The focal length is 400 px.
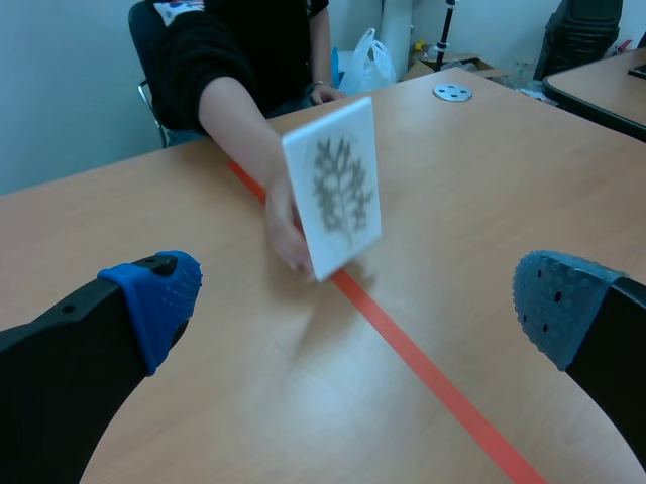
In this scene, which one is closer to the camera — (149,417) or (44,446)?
(44,446)

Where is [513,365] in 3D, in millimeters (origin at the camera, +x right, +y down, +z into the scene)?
(170, 105, 359)

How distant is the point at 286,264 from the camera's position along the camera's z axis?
1.476 ft

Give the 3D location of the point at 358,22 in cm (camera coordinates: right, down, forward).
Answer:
(22.8, -164.4, 282.9)

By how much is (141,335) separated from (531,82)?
2.873 metres

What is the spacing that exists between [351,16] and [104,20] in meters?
2.286

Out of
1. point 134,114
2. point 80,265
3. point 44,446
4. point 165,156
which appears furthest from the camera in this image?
point 134,114

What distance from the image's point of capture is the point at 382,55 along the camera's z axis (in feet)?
7.037

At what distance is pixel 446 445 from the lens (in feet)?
1.016

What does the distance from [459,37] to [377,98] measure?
2455 mm

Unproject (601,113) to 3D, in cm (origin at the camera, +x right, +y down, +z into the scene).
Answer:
(51.1, -25.7, 73.1)

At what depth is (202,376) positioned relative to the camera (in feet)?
1.155

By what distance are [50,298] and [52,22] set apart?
0.737 m

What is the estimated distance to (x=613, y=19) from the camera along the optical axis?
1.916 metres

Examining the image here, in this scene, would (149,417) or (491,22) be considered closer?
(149,417)

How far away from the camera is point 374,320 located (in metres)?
0.395

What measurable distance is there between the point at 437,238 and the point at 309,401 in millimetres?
254

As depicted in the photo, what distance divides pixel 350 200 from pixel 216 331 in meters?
0.182

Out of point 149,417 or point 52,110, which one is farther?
point 52,110

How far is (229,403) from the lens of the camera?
334 millimetres

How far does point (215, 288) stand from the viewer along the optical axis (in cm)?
42.5

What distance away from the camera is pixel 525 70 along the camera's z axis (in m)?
2.675

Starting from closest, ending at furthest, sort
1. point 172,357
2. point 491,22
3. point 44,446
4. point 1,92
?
point 44,446
point 172,357
point 1,92
point 491,22
